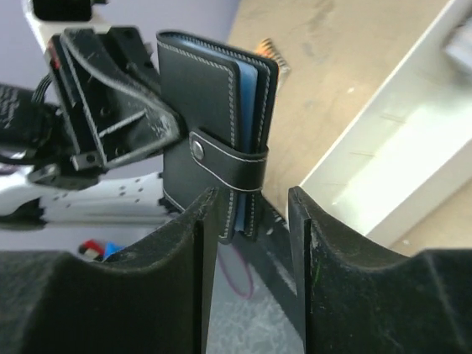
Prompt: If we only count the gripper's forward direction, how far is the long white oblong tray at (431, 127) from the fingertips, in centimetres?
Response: 17.0 centimetres in the pointing direction.

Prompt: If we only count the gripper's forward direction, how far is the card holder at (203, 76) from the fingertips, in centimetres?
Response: 4.8 centimetres in the pointing direction.

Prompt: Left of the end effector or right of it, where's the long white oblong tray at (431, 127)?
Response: My answer: right.

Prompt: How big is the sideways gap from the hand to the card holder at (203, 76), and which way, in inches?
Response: For the card holder at (203, 76): 1.0 inches to the left.

